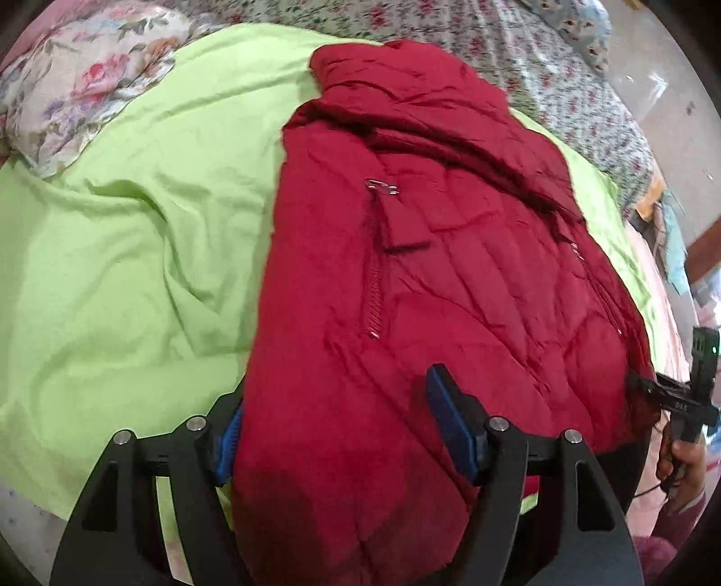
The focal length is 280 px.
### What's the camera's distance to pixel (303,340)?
11.9 centimetres

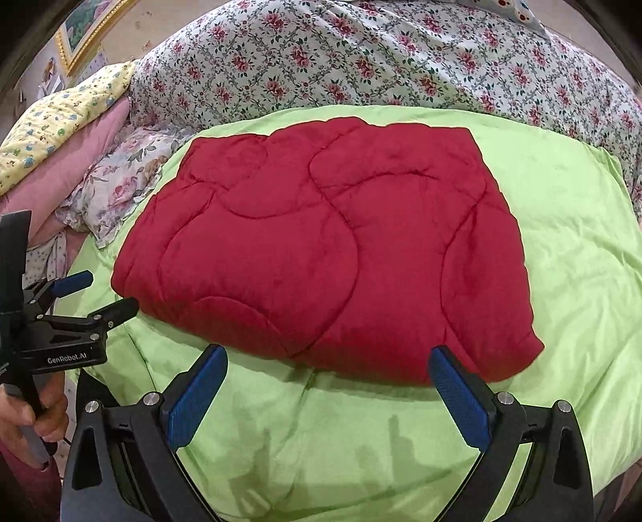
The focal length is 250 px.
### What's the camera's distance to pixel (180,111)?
51.1 centimetres

